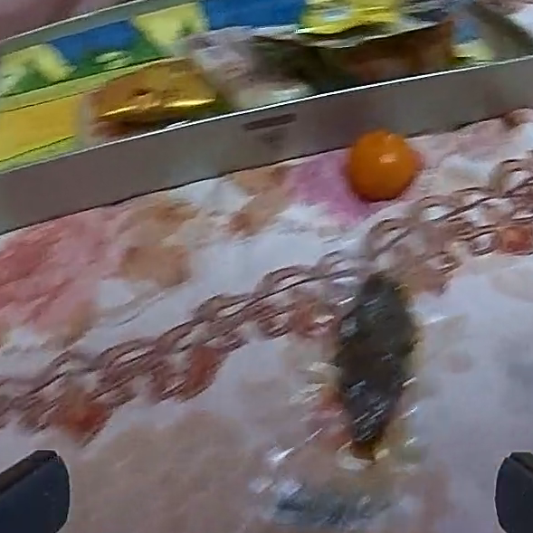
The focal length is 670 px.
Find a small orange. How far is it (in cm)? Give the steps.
Pixel: (384, 163)
Opposite edges: (356, 141), (405, 190)
Size in pixels = √((405 - 356)² + (190 - 141)²) = 69 px
Real size ≈ 3.3 cm
Distance = focal length · real size / size in pixels = 670 · 3.3 / 69 = 32.0 cm
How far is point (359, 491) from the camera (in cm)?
18.7
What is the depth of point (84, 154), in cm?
32.0
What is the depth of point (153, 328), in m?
0.260
